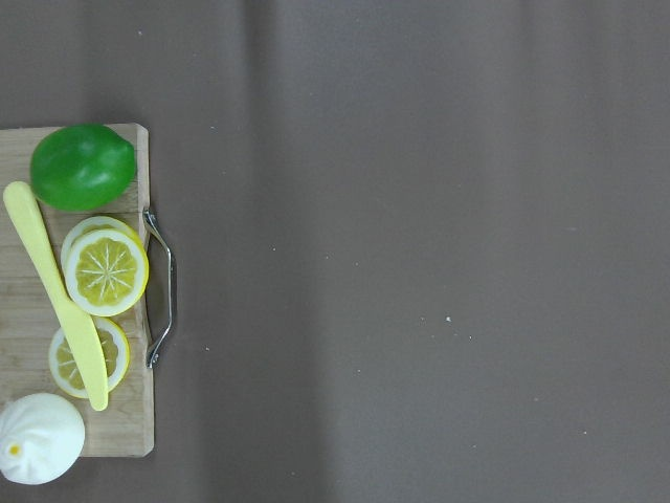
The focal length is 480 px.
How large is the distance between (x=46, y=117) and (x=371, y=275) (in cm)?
27.5

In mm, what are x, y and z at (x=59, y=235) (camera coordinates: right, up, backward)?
(-199, 11, -348)

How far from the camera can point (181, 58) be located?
36.4cm

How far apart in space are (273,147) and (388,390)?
196 mm

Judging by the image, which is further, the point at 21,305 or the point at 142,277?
the point at 21,305

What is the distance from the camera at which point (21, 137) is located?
0.354 meters

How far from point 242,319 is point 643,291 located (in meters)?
0.286

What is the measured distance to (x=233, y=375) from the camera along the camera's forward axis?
356 mm

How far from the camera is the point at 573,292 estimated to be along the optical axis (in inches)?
13.48

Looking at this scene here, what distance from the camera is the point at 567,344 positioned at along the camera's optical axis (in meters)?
0.342

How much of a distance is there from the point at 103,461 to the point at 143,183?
0.685ft

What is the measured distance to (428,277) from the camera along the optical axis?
349 millimetres

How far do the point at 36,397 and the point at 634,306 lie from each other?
1.377ft

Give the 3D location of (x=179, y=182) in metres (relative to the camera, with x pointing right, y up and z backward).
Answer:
(-0.117, 0.050, -0.362)

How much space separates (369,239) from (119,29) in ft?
0.813

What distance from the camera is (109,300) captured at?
0.329 m

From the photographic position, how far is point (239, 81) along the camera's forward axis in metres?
0.361

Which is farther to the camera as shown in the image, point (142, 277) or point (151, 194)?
point (151, 194)

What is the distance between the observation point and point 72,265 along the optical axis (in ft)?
1.091

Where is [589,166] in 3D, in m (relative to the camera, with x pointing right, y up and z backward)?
(0.180, 0.060, -0.344)
